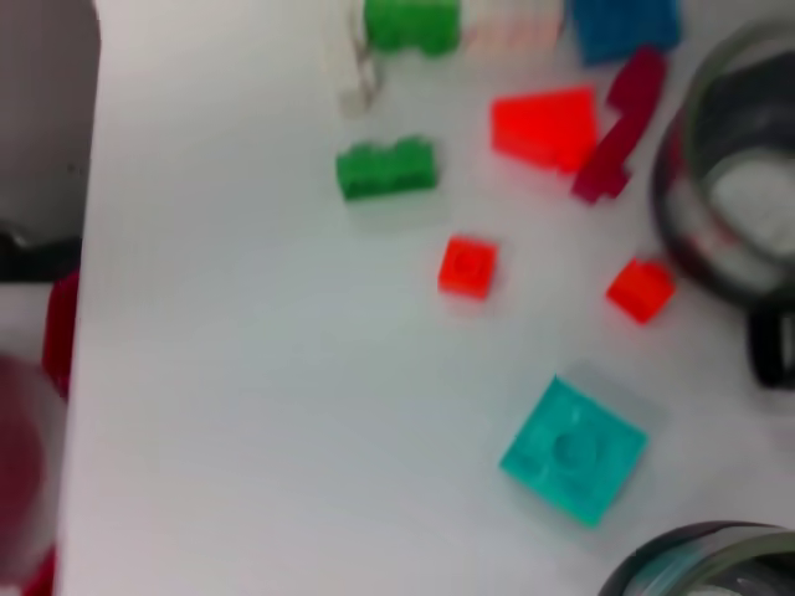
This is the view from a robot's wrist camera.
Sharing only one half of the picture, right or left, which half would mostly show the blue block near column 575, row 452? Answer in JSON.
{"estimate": "right"}

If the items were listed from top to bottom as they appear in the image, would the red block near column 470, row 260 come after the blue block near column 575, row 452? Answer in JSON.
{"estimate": "no"}

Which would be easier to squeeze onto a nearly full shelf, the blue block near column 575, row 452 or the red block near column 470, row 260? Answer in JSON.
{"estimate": "the red block"}

